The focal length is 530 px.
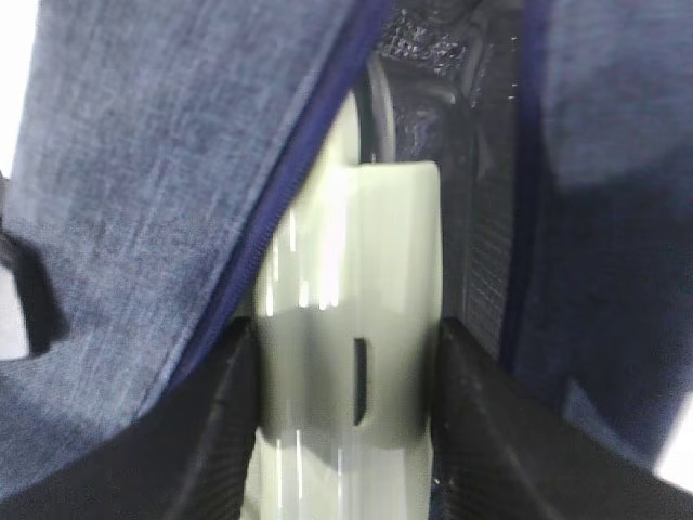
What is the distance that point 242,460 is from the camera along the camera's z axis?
0.314ft

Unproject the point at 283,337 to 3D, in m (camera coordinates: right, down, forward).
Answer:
(-0.013, 0.019, 0.102)

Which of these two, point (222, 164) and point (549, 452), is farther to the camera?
point (222, 164)

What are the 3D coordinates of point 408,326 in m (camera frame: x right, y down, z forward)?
(0.011, 0.016, 0.098)

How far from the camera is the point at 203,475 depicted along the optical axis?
7.2 cm

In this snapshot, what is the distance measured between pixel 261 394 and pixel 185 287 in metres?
0.03

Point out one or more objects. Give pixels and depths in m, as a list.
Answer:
- lunch box (347,249): 0.093 m

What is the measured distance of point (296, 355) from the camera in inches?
3.97

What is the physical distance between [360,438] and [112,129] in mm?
77

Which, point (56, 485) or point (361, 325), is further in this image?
point (361, 325)

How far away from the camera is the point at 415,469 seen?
0.351ft

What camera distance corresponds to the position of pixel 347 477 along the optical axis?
0.10m

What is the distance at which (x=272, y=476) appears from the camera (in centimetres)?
11.0

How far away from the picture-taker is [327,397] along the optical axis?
3.93 inches

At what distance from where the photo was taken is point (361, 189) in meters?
0.09

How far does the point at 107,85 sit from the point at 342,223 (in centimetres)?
5.5
